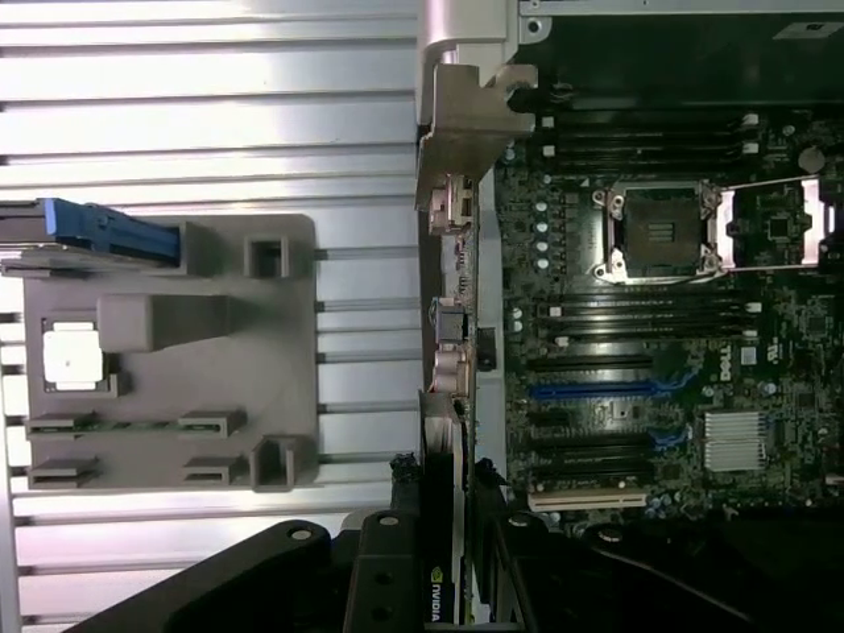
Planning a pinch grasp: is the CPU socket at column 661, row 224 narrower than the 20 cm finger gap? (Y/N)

Y.

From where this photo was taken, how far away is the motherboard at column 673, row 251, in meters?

~0.384 m.

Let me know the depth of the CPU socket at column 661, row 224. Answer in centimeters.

~38.4 cm.

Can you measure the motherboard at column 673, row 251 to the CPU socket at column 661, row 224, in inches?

~0.8 in.

